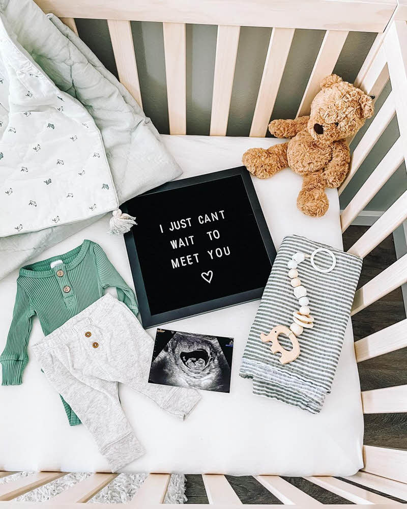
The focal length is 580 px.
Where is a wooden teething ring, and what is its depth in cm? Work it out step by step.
Pixel: (279, 347)
Opposite edges: (270, 330), (295, 358)
Span in the image = sqrt((295 - 270)^2 + (358 - 330)^2) = 38 px
Actual span ≈ 6.8 cm
Depth = focal length * actual span / span in the image = 580 * 6.8 / 38 = 103.8 cm
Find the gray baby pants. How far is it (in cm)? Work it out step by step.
Pixel: (100, 371)
Opposite edges: (77, 315), (144, 451)
Span in the image = sqrt((144 - 77)^2 + (451 - 315)^2) = 152 px
Actual span ≈ 28.3 cm
Depth = focal length * actual span / span in the image = 580 * 28.3 / 152 = 108.0 cm
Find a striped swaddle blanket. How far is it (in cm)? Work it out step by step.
Pixel: (314, 340)
Opposite edges: (282, 400), (324, 246)
Span in the image = sqrt((324 - 282)^2 + (400 - 246)^2) = 160 px
Actual span ≈ 29.6 cm
Depth = focal length * actual span / span in the image = 580 * 29.6 / 160 = 107.3 cm
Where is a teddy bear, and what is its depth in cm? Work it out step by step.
Pixel: (315, 143)
Opposite edges: (297, 205), (355, 87)
Span in the image = sqrt((355 - 297)^2 + (205 - 87)^2) = 131 px
Actual span ≈ 26.8 cm
Depth = focal length * actual span / span in the image = 580 * 26.8 / 131 = 118.7 cm
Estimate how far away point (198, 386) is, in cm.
108.1
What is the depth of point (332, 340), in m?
1.062
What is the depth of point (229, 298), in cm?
112.9
